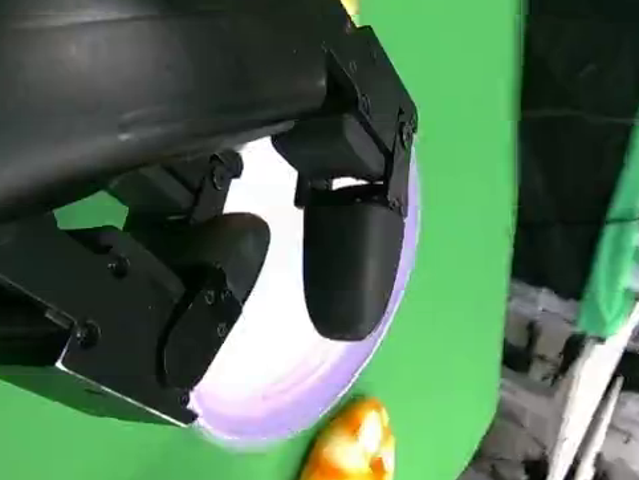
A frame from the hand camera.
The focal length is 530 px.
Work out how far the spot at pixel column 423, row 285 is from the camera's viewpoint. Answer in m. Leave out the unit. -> 0.457
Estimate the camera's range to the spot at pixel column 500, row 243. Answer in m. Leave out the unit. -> 0.585
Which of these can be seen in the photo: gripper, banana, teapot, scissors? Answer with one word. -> Gripper
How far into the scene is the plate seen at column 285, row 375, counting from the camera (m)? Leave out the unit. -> 0.329
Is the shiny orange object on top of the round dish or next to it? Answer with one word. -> Next
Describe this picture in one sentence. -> A black robot gripper is over a round white and pale purple dish on a bright green surface, with a shiny orange and yellow object nearby and a blurry, cluttered background at the right.
